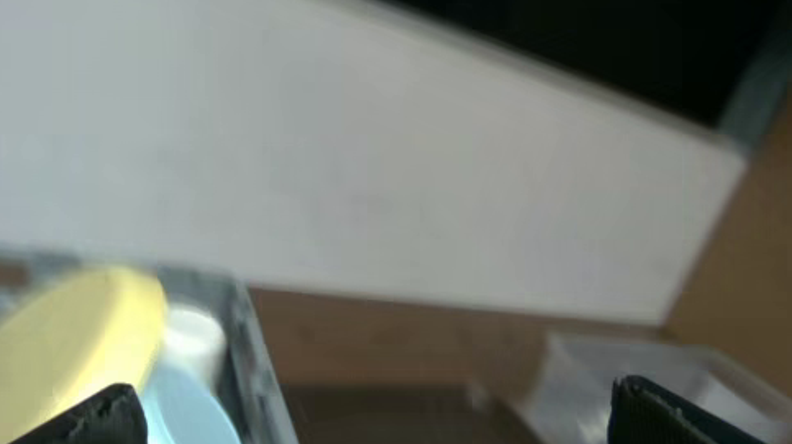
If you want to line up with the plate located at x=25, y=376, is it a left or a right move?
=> left
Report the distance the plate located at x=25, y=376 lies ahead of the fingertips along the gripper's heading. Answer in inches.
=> 5.2 inches
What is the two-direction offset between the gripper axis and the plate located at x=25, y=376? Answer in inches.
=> left by 6.8 inches, down by 4.5 inches
